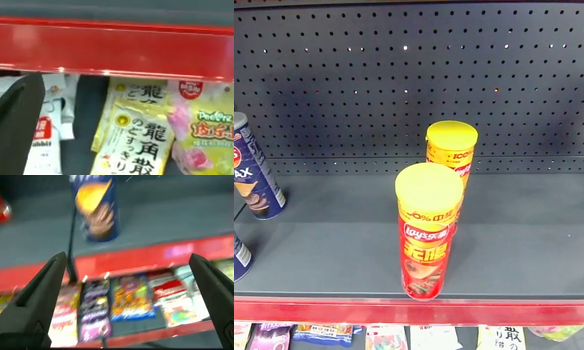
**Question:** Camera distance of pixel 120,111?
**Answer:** 66.2 centimetres

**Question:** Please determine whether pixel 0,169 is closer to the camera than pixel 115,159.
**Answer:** yes

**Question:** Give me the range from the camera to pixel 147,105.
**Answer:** 66.8 centimetres

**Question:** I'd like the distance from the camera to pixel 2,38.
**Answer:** 26.3 centimetres

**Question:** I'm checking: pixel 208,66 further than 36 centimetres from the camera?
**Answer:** no

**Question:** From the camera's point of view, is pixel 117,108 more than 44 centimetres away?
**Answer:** yes

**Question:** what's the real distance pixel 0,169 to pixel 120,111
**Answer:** 57.1 centimetres

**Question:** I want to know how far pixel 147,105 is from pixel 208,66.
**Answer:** 42.9 centimetres

